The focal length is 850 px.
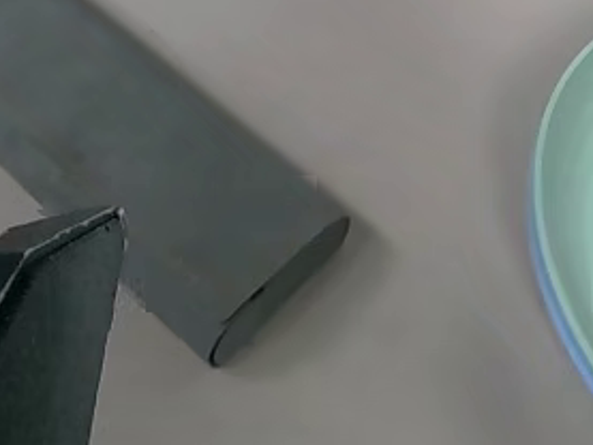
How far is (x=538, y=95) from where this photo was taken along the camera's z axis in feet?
0.345

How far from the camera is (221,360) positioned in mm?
85

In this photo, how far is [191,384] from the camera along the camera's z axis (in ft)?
0.286

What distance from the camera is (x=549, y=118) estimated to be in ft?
0.299
